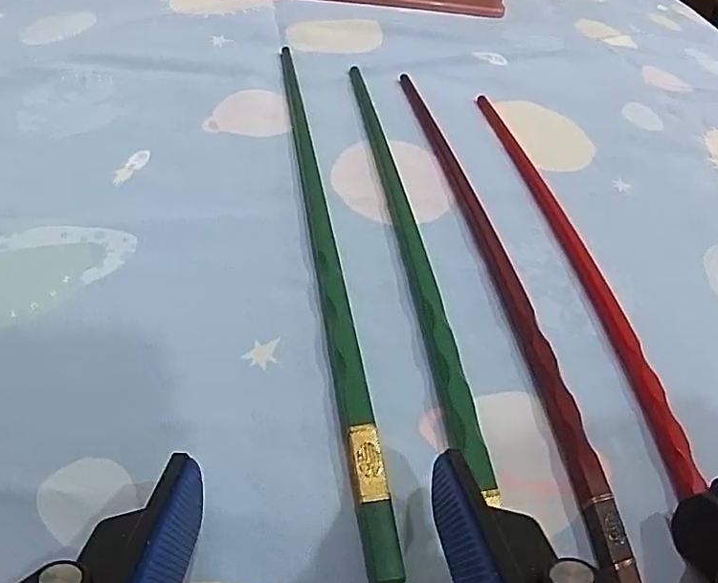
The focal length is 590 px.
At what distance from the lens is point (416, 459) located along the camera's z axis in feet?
0.459

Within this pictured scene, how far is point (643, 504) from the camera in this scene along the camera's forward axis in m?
0.138

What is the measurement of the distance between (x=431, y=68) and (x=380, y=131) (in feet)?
0.235

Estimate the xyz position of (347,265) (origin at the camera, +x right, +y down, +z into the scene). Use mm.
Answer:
(-3, -8, 180)

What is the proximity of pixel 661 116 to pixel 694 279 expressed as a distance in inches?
5.17

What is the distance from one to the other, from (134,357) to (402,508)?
79 millimetres

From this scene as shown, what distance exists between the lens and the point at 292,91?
0.242 metres

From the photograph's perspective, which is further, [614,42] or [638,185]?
[614,42]

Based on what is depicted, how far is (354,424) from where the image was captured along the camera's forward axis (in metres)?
0.141

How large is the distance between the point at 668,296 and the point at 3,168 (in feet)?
0.825

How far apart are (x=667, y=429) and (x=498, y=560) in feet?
0.317

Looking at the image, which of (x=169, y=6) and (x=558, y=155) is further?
(x=169, y=6)

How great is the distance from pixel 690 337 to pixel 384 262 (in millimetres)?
110

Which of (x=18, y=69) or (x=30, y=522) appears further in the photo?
(x=18, y=69)

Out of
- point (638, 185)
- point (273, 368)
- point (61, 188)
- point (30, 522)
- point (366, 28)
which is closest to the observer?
point (30, 522)

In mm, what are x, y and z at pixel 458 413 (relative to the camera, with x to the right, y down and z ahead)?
(26, 31, 147)

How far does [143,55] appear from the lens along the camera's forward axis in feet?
0.839

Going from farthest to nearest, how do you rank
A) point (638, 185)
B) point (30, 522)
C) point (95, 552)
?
point (638, 185)
point (30, 522)
point (95, 552)

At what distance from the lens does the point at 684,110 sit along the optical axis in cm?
29.7

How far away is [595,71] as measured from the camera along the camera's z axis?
30.8cm

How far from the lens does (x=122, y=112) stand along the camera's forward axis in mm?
222

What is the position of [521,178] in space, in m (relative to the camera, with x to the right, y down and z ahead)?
(0.064, -0.044, 0.224)

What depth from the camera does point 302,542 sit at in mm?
122
